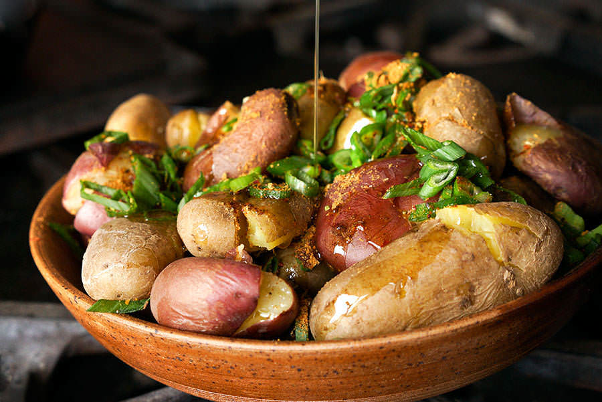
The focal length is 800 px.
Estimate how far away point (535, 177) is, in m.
0.336
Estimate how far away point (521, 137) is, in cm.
34.3
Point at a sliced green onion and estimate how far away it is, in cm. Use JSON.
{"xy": [118, 306], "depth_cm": 30.0}
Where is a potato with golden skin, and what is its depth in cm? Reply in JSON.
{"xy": [442, 273], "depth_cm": 27.5}
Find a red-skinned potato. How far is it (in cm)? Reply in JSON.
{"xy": [364, 211], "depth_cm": 30.2}
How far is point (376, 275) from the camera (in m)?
0.277
